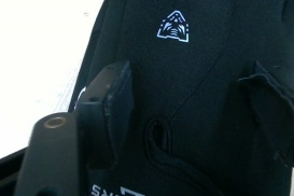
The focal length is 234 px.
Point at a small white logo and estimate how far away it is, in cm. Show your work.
Position in the image: (174, 26)
Opposite edges: (172, 37), (177, 10)
Span in the image = sqrt((177 - 172)**2 + (37 - 10)**2) = 27 px
Actual span ~ 1.2 cm
Distance = focal length * actual span / span in the image = 234 * 1.2 / 27 = 10.4 cm
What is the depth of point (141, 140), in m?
0.085
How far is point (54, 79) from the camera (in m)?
0.120
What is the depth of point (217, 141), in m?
0.089
